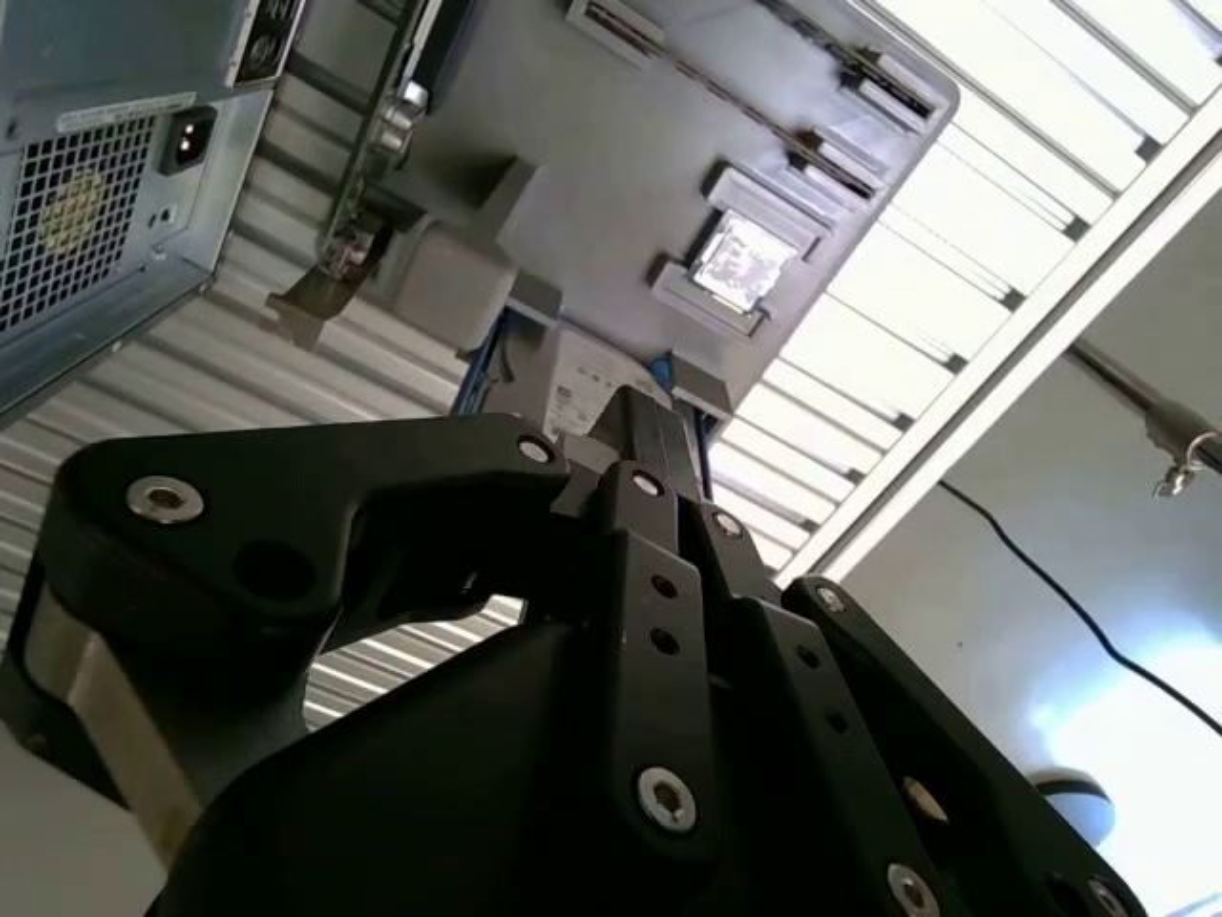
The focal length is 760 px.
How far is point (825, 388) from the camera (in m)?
0.390
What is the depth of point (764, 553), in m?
0.447
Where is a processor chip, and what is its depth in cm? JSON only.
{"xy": [739, 266], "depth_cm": 33.7}
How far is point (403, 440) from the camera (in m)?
0.098
